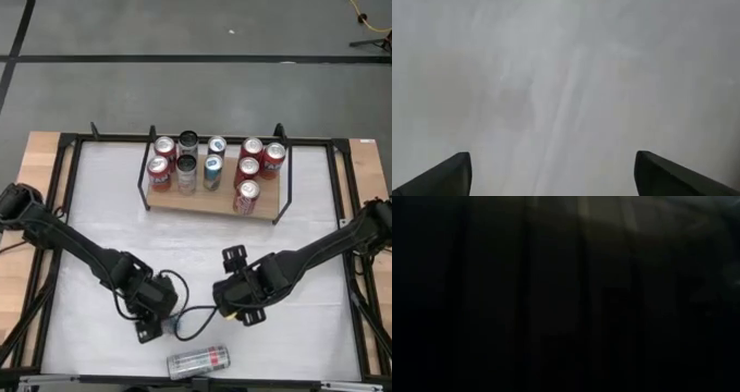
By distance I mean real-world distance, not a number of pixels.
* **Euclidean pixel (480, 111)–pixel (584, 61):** 90 mm.
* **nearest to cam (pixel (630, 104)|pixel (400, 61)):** Pixel (400, 61).
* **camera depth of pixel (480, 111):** 210 mm.
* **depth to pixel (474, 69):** 208 mm.
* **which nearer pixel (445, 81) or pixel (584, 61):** Pixel (445, 81).
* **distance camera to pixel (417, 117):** 195 mm.
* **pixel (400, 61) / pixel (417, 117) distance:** 41 mm.
